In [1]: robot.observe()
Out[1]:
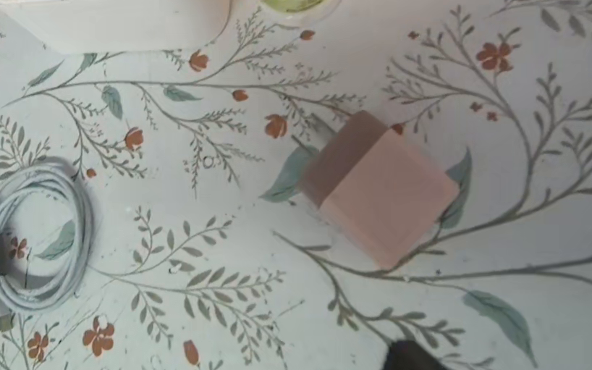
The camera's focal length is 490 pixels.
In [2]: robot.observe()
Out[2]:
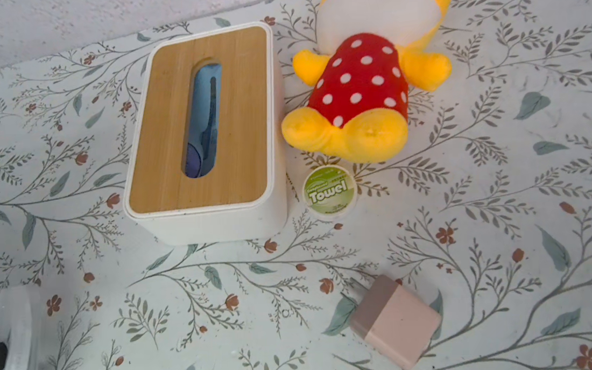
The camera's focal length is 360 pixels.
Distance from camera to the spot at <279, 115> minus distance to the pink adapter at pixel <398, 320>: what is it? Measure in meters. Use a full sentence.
The camera's distance to the spot at <279, 115> is greater than its distance to the pink adapter at pixel <398, 320> by 0.077 metres.
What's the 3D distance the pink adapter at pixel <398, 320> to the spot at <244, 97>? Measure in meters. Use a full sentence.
The estimated distance from the spot at <244, 97> to the pink adapter at pixel <398, 320> is 0.199 metres.
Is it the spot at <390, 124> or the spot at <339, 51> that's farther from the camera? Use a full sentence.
Looking at the spot at <390, 124> and the spot at <339, 51>, the one further back is the spot at <339, 51>.
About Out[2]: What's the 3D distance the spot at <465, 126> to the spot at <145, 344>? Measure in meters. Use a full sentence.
distance from the spot at <465, 126> to the spot at <145, 344> is roughly 0.323 metres
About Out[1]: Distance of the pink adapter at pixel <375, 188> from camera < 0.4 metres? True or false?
true
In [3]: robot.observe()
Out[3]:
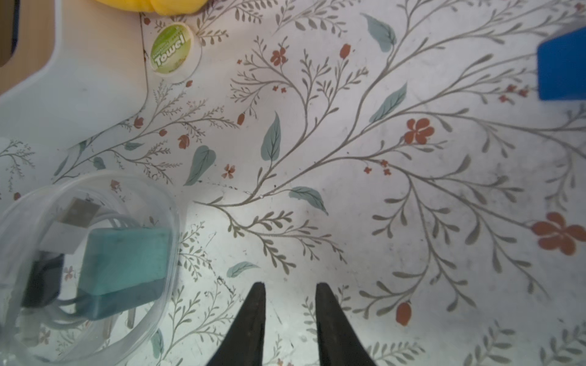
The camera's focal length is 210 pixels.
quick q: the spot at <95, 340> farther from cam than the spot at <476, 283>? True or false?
true
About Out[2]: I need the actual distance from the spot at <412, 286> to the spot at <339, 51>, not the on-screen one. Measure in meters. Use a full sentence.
The spot at <412, 286> and the spot at <339, 51> are 0.186 metres apart.
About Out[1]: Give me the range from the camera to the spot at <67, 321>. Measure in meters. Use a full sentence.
The camera sees the spot at <67, 321> at a depth of 0.243 metres.
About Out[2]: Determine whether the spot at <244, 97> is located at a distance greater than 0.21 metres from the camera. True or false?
true
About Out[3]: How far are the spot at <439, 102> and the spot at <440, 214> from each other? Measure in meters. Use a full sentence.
The distance of the spot at <439, 102> from the spot at <440, 214> is about 0.060 metres.
